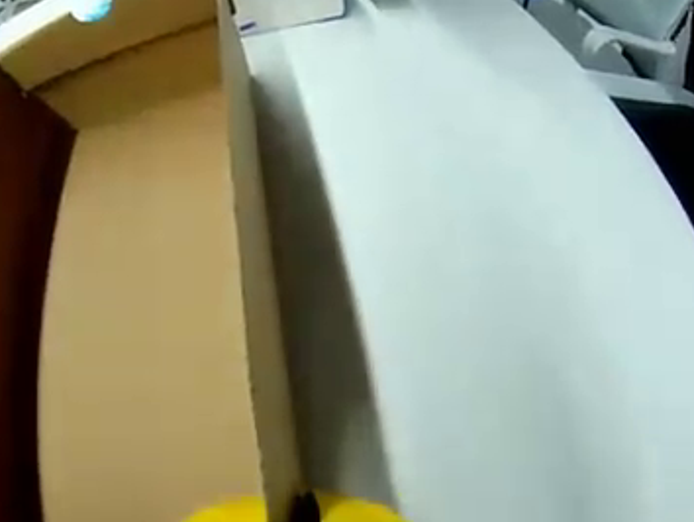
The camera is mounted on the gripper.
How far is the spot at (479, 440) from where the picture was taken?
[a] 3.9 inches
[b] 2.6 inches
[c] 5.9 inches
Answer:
c
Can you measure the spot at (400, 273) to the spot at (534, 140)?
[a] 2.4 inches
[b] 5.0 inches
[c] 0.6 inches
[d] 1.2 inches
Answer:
b
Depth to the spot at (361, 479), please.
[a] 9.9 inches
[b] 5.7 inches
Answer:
b
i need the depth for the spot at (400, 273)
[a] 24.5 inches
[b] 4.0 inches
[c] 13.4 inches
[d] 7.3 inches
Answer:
d
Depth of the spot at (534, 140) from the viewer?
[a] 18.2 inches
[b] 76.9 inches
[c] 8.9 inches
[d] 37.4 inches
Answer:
c
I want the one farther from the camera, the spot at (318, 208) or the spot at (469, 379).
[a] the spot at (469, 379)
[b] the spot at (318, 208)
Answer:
b
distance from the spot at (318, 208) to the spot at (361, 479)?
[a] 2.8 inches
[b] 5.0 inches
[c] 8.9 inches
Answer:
b
